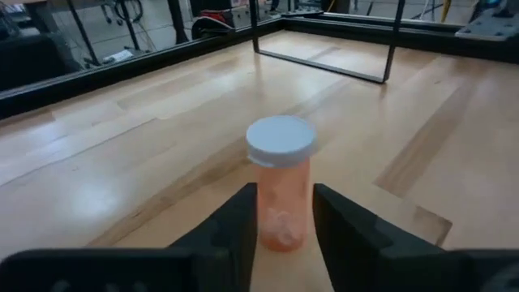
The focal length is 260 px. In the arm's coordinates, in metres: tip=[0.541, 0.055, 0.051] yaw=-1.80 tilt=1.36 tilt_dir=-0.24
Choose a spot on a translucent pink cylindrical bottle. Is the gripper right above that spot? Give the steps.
Translucent pink cylindrical bottle: at (280, 195)
Spot straight below the gripper: (286, 194)
Gap right in the picture ≈ -0.003 m
Gap up in the picture ≈ -0.009 m
Picture right, in the arm's axes = (cos(yaw), sin(yaw)) = (cos(-1.80), sin(-1.80)) = (-0.227, -0.974)
Picture up, in the arm's axes = (-sin(yaw), cos(yaw)) = (0.974, -0.227)
Move = gap right × picture right + gap up × picture up = -0.003 × (-0.227, -0.974) + (-0.009) × (0.974, -0.227) = (-0.008, 0.005) m
Target = tip + move = (0.541, 0.055) + (-0.008, 0.005) = (0.533, 0.060) m
Distance to move = √((-0.008)² + 0.005²) = 0.009 m
Lined up (within 0.02 m)? 0.009 < 0.02, so yes
